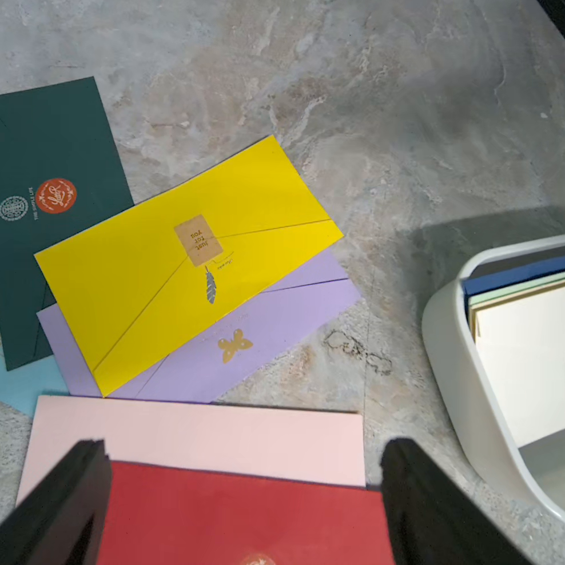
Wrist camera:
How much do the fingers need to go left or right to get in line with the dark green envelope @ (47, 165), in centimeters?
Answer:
left: 16.0
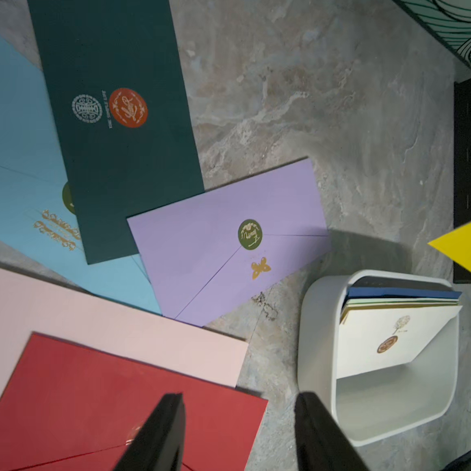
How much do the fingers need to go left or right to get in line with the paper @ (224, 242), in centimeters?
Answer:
left: 1.5
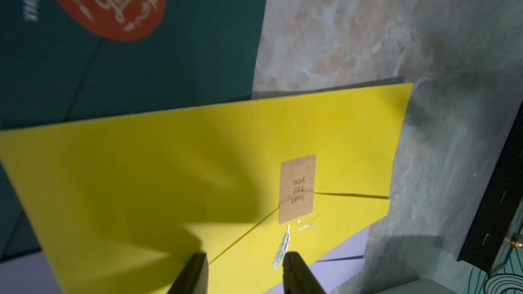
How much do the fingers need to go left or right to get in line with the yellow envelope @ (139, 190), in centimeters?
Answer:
left: 4.3
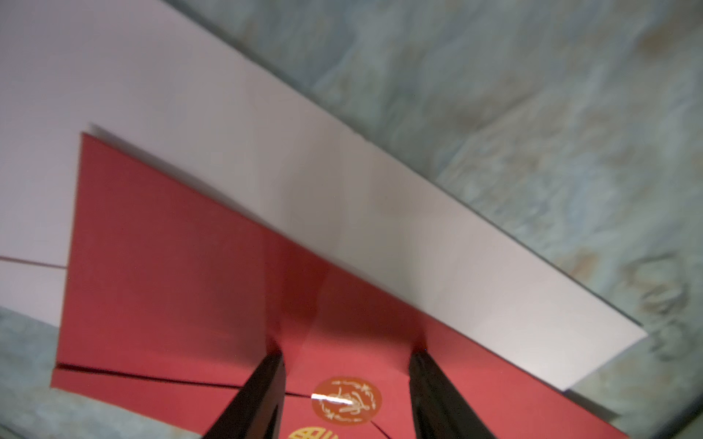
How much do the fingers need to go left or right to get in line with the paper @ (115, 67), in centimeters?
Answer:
left: 5.3
